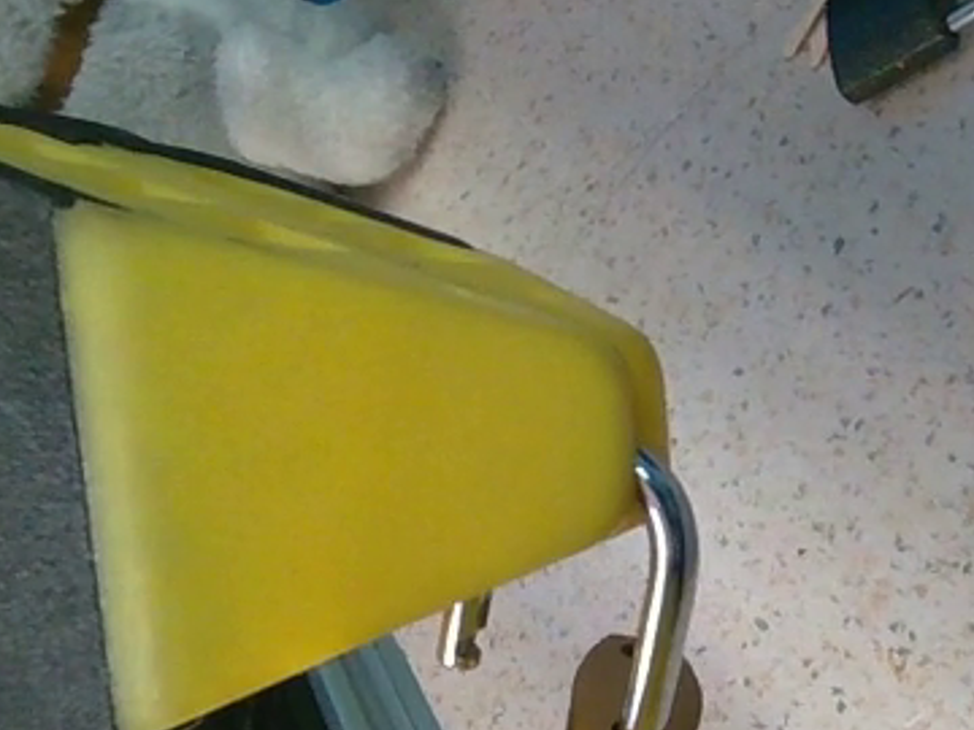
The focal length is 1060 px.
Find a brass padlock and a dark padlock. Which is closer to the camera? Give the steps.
Brass padlock: at (634, 688), depth ≈ 8.7 cm
Dark padlock: at (894, 17), depth ≈ 24.0 cm
Comparison: 8.7 < 24.0
Closer to the camera: brass padlock
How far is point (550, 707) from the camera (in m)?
0.304
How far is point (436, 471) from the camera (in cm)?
7.3
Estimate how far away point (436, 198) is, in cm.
41.5
